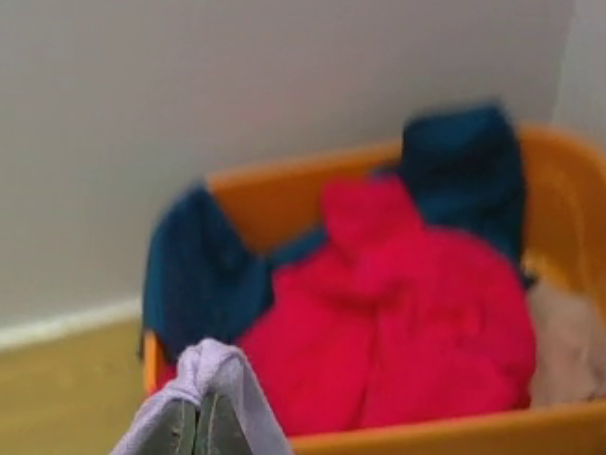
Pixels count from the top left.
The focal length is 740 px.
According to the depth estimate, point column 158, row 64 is 60.4 cm from the camera.
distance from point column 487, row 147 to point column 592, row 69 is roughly 10.2 cm
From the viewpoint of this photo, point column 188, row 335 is 61.4 cm away.
